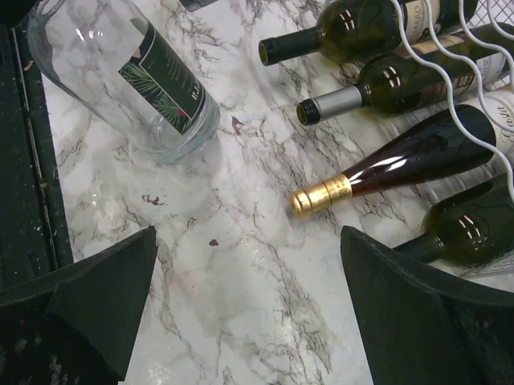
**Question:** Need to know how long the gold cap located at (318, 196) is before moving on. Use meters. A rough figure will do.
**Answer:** About 0.06 m.

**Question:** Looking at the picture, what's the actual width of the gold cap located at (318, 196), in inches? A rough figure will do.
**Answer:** About 1 in.

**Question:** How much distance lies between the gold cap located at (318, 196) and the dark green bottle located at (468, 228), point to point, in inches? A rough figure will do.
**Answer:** About 6 in.

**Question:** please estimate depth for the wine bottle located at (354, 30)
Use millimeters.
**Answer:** About 368 mm.

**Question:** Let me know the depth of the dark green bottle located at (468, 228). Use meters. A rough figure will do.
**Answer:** About 0.30 m.

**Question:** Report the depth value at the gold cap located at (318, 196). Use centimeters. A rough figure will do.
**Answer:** About 33 cm.

